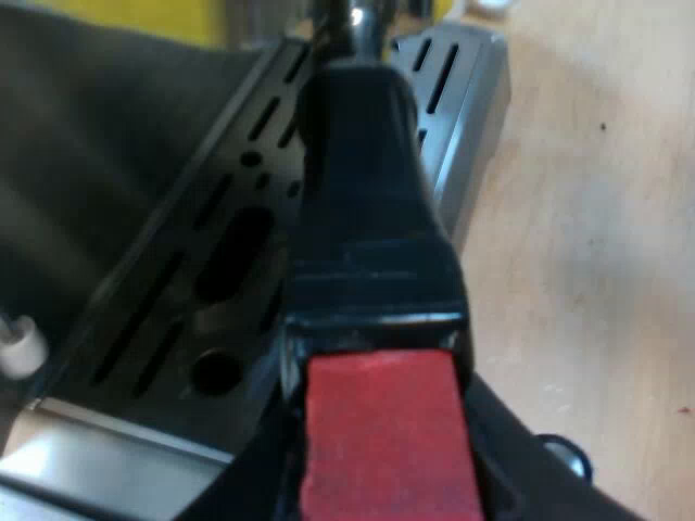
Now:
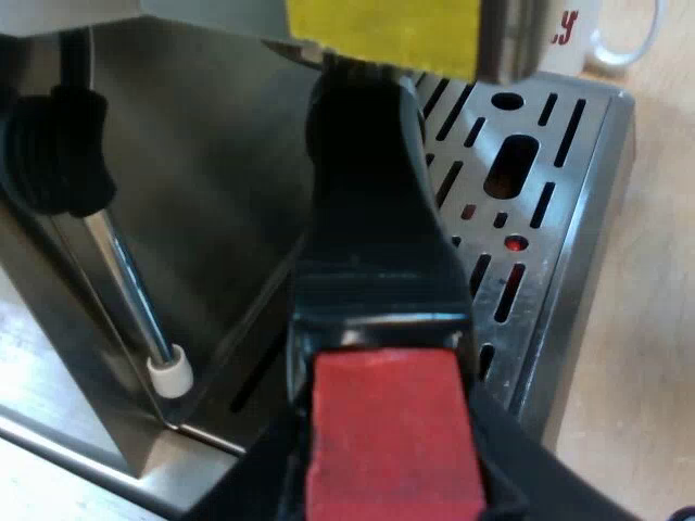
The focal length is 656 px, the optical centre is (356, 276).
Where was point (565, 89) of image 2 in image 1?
[439, 34]
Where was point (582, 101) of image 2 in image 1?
[455, 46]
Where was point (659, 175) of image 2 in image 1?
[534, 118]
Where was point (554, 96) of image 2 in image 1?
[428, 41]
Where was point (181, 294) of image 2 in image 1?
[27, 262]
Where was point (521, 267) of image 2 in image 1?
hidden
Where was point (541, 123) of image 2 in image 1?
[415, 69]
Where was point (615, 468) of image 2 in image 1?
hidden
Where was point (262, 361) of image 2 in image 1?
[129, 326]
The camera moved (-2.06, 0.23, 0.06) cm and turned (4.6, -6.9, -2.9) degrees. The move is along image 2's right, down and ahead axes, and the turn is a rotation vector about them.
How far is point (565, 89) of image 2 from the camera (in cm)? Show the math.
Same point in image 1: (439, 34)
Lens distortion: small
With the camera's turn undone = (439, 34) rotated by (-4.6, 6.9, 2.9) degrees = (529, 94)
Disparity in x = 529 - 565 = -36 px
Pixels from centre = 529 - 356 = 173 px
Depth = (focal length * move right - pixels from centre * move ahead) / disparity = (656 * (-2.06) - 173 * 0.06) / (-36) = (-1351.36 - 10.38) / (-36) = -1361.74 / (-36) = 37.8 cm
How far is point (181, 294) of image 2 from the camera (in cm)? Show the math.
Same point in image 1: (27, 262)
Lens distortion: small
With the camera's turn undone = (27, 262) rotated by (-4.6, 6.9, 2.9) degrees = (120, 300)
Disparity in x = 120 - 181 = -61 px
Pixels from centre = 120 - 356 = -236 px
Depth = (focal length * move right - pixels from centre * move ahead) / disparity = (656 * (-2.06) - (-236) * 0.06) / (-61) = (-1351.36 - (-14.16)) / (-61) = -1337.2 / (-61) = 21.9 cm
